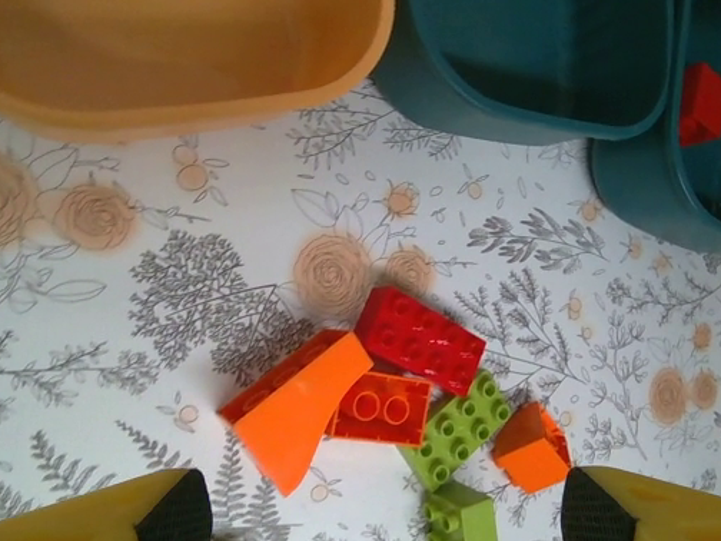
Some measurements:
(1) What's the depth to the orange tub located at (158, 32)? Answer in cm. Digits only.
Solution: 24.0
(2) From the camera, how far is the surface at (200, 517)? Answer in cm. Digits only.
Solution: 8.9
(3) I need to know: is the surface at (354, 530) over 15 cm from the camera? Reply YES or NO.
Solution: YES
